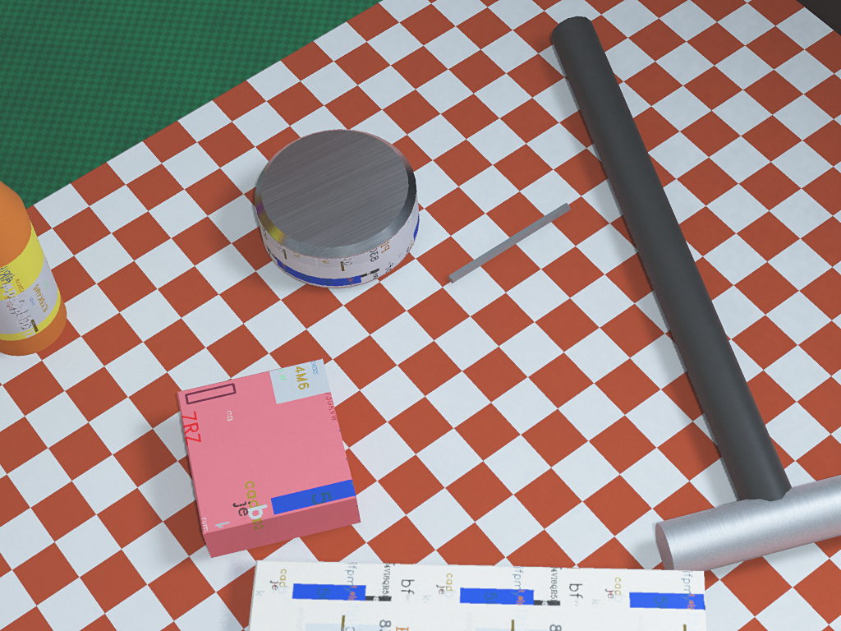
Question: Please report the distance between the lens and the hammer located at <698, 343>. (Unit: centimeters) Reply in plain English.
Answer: 83.2 cm or so.

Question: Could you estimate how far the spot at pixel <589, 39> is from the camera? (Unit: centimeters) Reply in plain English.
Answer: About 94.4 cm.

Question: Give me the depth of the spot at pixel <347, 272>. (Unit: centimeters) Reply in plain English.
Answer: About 87.4 cm from the camera.

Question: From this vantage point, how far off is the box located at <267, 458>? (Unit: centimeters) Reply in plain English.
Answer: About 80.5 cm.

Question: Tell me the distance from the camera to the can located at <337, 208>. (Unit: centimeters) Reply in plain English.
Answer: Maybe 87.6 cm.

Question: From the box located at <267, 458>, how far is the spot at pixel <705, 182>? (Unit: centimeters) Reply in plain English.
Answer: My estimate is 28.8 cm.

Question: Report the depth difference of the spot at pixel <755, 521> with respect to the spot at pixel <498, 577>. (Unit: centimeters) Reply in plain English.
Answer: Close to 19.2 cm.

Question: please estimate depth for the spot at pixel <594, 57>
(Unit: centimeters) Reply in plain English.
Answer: It's roughly 93.6 cm from the lens.

